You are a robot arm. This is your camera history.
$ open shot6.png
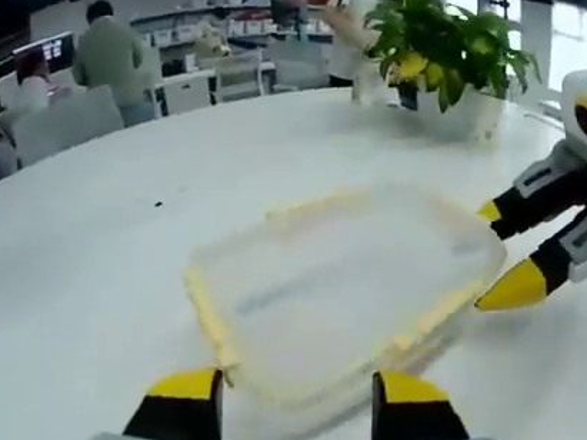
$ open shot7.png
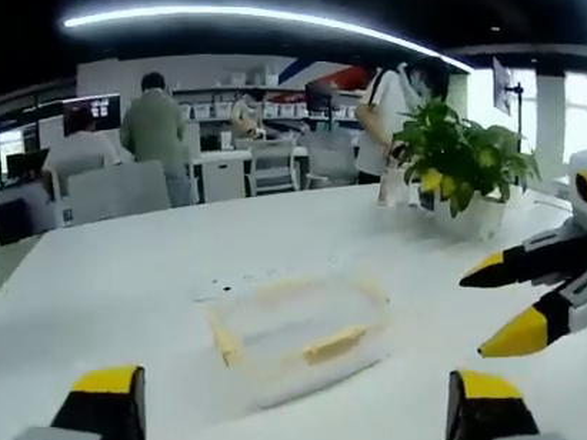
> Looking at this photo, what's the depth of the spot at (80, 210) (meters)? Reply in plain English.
The spot at (80, 210) sits about 1.051 meters away.
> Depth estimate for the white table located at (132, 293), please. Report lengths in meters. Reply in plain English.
0.454 meters from the camera.
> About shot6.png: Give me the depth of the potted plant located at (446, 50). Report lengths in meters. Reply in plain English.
The potted plant located at (446, 50) sits about 0.442 meters away.
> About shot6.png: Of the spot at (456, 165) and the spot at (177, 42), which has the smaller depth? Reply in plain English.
The spot at (456, 165), it seems.
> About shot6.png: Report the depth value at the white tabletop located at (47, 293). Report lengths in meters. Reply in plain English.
It's roughly 0.222 meters from the lens.
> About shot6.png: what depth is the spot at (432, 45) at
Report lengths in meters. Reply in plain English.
The spot at (432, 45) sits about 0.448 meters away.
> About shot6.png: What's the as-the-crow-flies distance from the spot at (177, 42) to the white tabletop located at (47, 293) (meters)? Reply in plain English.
5.718 meters or so.
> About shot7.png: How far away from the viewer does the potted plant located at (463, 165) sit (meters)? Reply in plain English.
Depth: 0.598 meters.
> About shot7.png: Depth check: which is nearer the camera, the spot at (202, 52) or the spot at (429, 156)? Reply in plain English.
The spot at (429, 156) is the nearer one.
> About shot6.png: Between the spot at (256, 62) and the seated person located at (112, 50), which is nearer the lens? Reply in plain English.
The seated person located at (112, 50), it seems.
